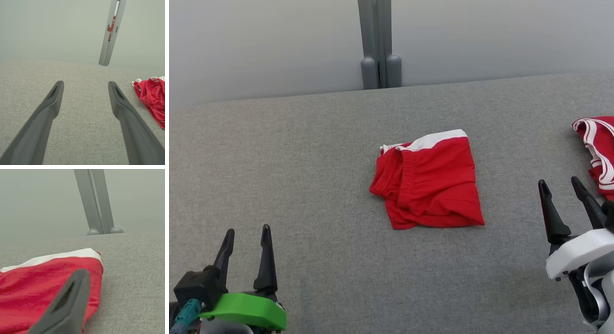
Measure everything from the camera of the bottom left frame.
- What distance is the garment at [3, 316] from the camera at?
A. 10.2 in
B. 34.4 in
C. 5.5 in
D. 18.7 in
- A
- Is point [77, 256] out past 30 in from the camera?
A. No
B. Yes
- A
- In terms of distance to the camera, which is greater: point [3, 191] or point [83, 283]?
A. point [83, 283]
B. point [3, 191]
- B
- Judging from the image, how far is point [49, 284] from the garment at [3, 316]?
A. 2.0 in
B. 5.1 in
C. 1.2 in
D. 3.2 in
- A
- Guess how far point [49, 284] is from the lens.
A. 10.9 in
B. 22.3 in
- A
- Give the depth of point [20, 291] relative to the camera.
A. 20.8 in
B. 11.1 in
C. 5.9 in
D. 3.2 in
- B
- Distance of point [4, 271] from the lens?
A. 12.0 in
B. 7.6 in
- A
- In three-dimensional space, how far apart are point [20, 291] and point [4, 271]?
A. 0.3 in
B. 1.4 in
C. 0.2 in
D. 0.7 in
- B
